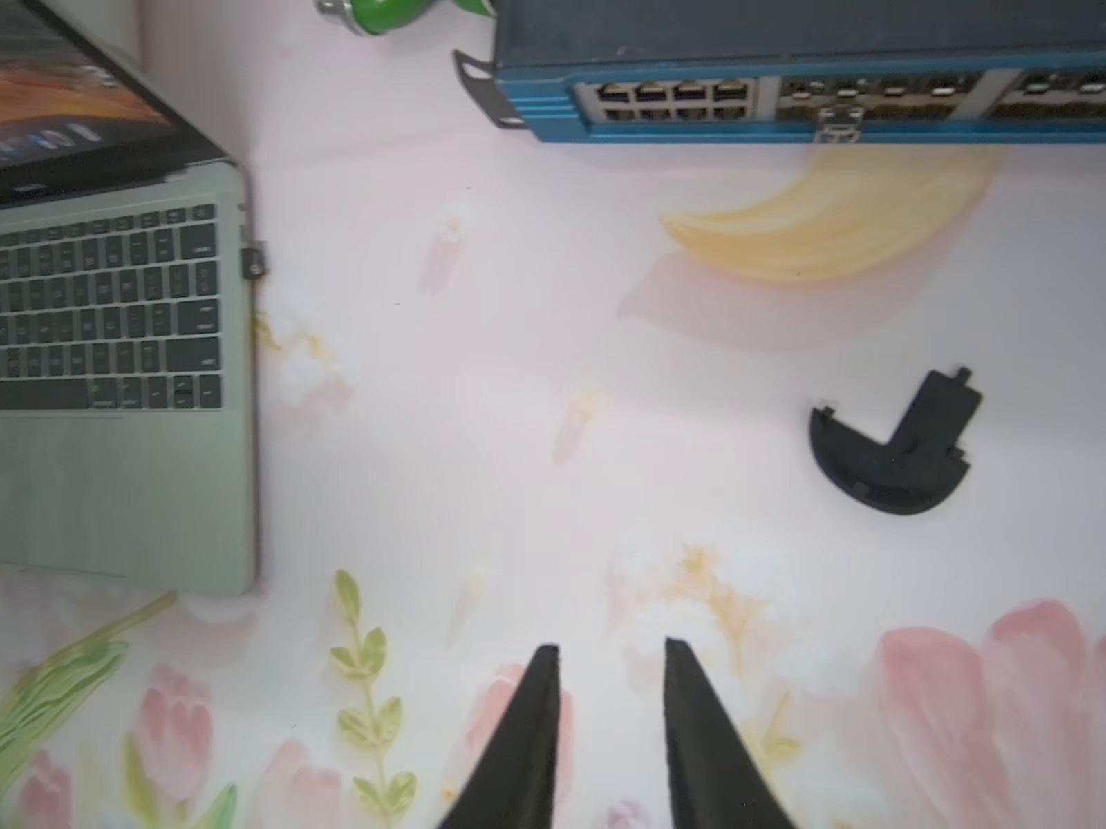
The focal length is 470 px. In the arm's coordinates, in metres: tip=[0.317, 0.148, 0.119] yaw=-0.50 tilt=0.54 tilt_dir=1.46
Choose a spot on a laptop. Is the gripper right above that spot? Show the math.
Laptop: at (99, 222)
Spot straight below the gripper: (665, 540)
Offset right in the picture ~ -0.317 m
Offset up in the picture ~ 0.150 m
Picture right, in the arm's axes = (cos(yaw), sin(yaw)) = (cos(-0.50), sin(-0.50)) = (0.878, -0.479)
Picture up, in the arm's axes = (-sin(yaw), cos(yaw)) = (0.479, 0.878)
Move = offset right * picture right + offset up * picture up = -0.317 * (0.878, -0.479) + 0.150 * (0.479, 0.878) = (-0.206, 0.284) m
Goal = tip + move = (0.317, 0.148) + (-0.206, 0.284) = (0.111, 0.432) m
Length of the move = sqrt((-0.206)**2 + 0.284**2) = 0.351 m
Lined up (within 0.02 m)? 0.351 >= 0.02, so no
